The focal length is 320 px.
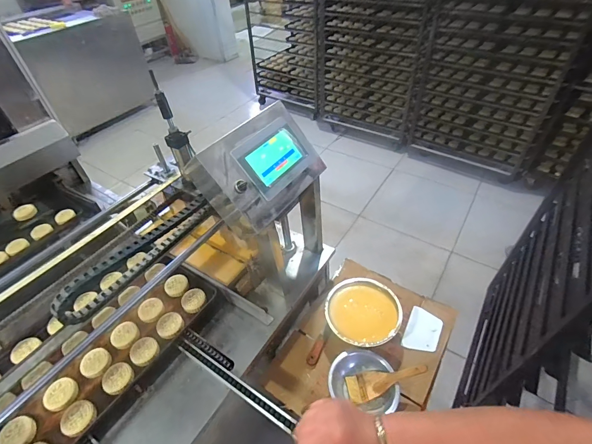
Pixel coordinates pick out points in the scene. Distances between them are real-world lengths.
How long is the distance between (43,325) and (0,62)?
96.9 centimetres

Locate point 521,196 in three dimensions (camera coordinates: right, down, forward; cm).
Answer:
(167.1, -19.2, 239.4)

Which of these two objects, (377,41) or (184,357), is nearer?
(184,357)

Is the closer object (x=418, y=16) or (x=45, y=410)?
(x=45, y=410)

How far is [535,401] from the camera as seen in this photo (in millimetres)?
1355

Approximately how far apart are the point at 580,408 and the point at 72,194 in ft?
7.737

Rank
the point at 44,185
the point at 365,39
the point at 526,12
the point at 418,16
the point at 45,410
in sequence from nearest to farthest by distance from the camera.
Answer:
the point at 45,410 → the point at 44,185 → the point at 526,12 → the point at 418,16 → the point at 365,39

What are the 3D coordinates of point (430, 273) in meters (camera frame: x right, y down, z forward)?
(0.799, 0.305, 1.910)

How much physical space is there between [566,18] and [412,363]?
6.575 ft

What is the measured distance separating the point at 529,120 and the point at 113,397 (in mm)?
2612

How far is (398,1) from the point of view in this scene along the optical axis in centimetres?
228.3

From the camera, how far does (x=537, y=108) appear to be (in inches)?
80.06

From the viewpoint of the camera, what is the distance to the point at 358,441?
0.385 m

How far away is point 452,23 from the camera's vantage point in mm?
2137

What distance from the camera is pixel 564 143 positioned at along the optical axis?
6.855ft

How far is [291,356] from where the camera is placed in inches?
39.54

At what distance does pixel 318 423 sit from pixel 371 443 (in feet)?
0.221

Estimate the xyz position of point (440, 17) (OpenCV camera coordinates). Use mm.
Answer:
(972, -1383, 2176)

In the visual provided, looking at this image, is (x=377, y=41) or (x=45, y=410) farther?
(x=377, y=41)

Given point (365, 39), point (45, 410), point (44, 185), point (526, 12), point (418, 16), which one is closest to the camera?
point (45, 410)

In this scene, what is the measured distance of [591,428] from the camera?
317 mm

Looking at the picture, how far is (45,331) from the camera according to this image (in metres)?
0.937

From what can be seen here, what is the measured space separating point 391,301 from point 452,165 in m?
2.030
